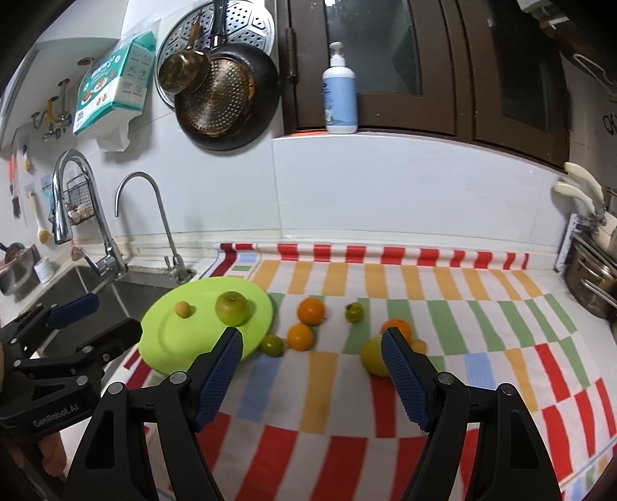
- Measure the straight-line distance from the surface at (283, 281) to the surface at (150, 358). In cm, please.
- 26.7 cm
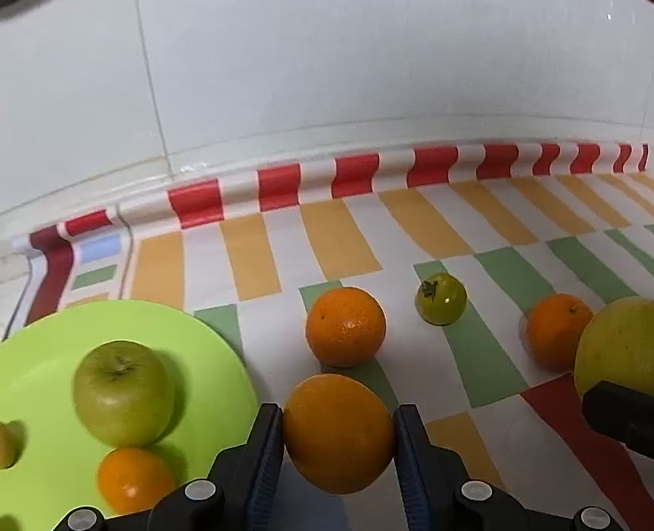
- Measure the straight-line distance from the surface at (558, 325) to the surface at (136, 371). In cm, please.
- 20.1 cm
